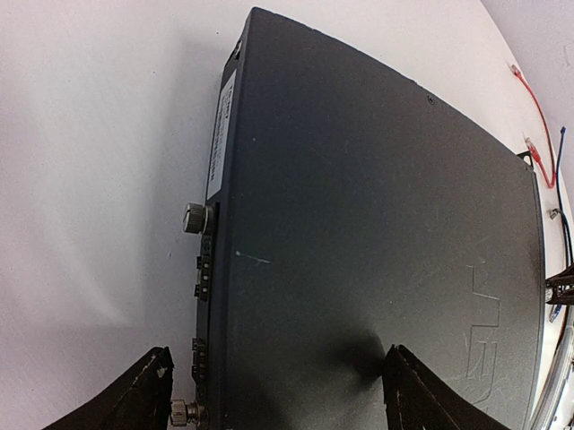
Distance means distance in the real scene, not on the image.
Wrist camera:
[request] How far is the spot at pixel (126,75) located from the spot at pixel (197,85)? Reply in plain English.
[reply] About 3.4cm, straight-line.
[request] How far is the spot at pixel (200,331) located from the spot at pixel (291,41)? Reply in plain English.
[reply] About 11.1cm, straight-line.
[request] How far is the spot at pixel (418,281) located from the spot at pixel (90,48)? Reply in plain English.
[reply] About 17.6cm, straight-line.
